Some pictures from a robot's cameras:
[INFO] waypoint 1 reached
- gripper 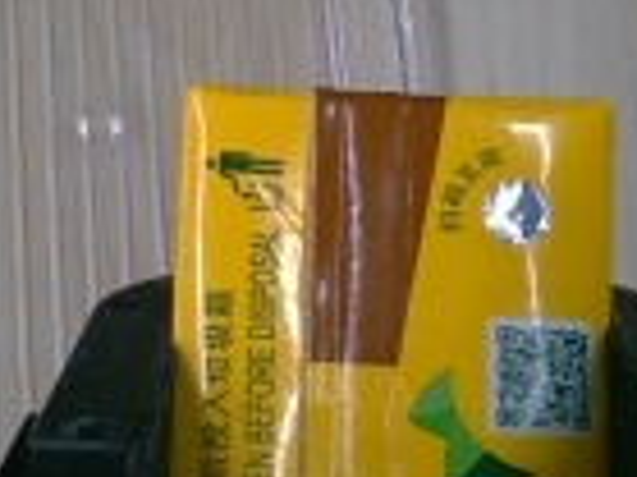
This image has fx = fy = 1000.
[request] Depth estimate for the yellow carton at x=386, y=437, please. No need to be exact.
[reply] The estimated depth of the yellow carton at x=386, y=437 from the camera is 7 centimeters.
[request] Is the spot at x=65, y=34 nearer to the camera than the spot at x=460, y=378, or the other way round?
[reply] Between the spot at x=460, y=378 and the spot at x=65, y=34, the one that comes first in depth is the spot at x=460, y=378.
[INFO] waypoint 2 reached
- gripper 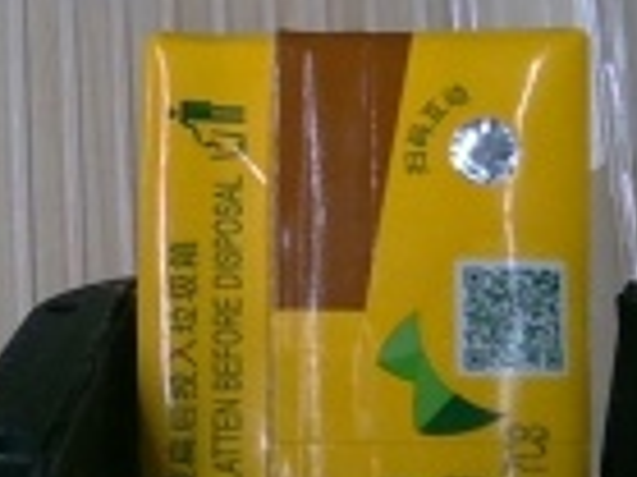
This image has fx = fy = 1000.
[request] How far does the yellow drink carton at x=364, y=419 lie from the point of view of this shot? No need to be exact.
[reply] Along the camera's viewing axis, the yellow drink carton at x=364, y=419 is 8 centimeters out.
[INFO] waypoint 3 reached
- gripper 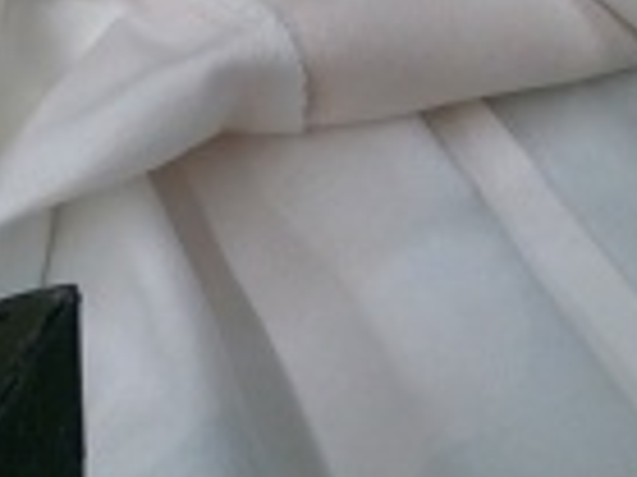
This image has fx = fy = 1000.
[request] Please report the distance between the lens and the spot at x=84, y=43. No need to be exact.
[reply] The spot at x=84, y=43 sits 21 centimeters from the camera.
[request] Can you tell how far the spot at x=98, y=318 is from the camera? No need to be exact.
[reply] In camera coordinates, the spot at x=98, y=318 has a depth of 19 centimeters.
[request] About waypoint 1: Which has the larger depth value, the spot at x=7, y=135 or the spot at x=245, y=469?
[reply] Comparing the spot at x=7, y=135 with the spot at x=245, y=469, the object at greater depth is the spot at x=7, y=135.
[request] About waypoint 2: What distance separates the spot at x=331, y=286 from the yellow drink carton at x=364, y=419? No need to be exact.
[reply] A straight line from the spot at x=331, y=286 to the yellow drink carton at x=364, y=419 would be 1 centimeter long.
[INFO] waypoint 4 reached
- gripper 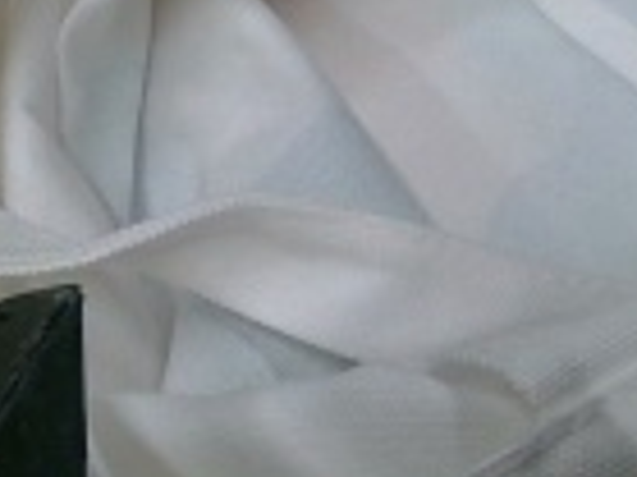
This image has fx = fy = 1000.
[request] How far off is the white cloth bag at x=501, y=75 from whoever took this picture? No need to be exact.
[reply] From the lens, the white cloth bag at x=501, y=75 is about 23 centimeters away.
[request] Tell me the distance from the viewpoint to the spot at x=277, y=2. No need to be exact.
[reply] The distance between the lens and the spot at x=277, y=2 is 24 centimeters.
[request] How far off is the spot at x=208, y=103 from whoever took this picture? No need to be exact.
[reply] The z-distance from the camera to the spot at x=208, y=103 is 22 centimeters.
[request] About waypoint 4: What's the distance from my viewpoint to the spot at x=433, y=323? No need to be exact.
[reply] Relative to the camera, the spot at x=433, y=323 sits at a depth of 14 centimeters.
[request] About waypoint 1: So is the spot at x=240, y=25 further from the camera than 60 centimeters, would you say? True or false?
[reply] False.
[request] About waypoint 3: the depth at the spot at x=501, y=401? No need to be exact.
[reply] Along the camera's viewing axis, the spot at x=501, y=401 is 19 centimeters out.
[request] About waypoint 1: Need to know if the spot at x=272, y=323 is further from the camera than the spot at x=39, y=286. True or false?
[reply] False.
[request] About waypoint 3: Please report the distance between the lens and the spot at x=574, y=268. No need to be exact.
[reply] The distance between the lens and the spot at x=574, y=268 is 20 centimeters.
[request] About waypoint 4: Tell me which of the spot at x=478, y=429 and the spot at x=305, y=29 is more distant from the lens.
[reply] When the spot at x=478, y=429 and the spot at x=305, y=29 are compared by camera distance, the farther is the spot at x=305, y=29.
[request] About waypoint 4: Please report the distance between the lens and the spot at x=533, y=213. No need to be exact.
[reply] The spot at x=533, y=213 appears at a camera distance of 21 centimeters.
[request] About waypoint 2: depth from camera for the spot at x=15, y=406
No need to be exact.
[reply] The depth of the spot at x=15, y=406 is 7 centimeters.
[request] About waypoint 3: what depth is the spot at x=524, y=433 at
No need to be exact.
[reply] The distance from the camera to the spot at x=524, y=433 comes out to 19 centimeters.
